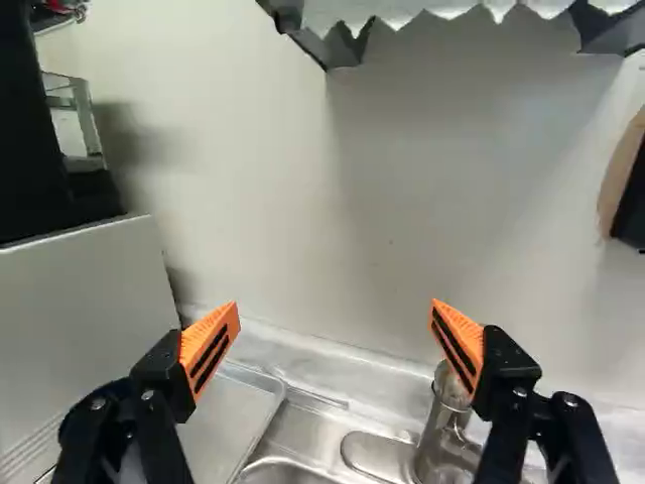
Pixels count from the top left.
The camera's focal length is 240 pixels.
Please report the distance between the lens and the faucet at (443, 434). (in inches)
10.7 inches
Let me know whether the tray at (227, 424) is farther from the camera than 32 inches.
Nope
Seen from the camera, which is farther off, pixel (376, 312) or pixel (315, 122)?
Pixel (376, 312)
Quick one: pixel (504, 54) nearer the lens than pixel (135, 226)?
Yep
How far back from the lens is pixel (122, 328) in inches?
14.5 inches
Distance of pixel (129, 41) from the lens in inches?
14.9 inches
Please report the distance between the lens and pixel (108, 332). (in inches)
13.8 inches
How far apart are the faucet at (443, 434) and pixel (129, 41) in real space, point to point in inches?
28.4 inches
